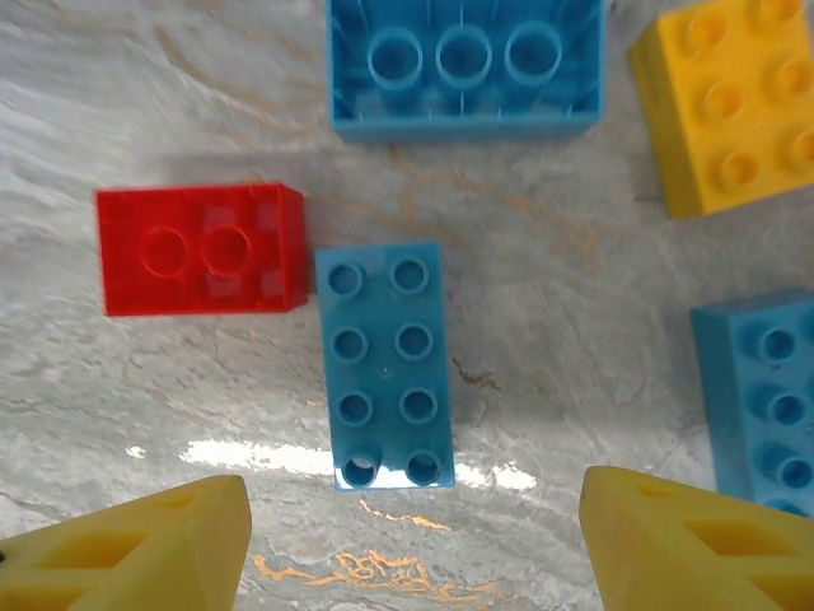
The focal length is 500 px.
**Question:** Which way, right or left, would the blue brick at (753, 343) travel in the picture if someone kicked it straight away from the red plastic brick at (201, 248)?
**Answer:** right

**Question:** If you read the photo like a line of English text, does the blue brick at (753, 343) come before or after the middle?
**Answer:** after

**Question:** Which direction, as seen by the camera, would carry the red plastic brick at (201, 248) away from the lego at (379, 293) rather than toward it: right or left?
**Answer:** left

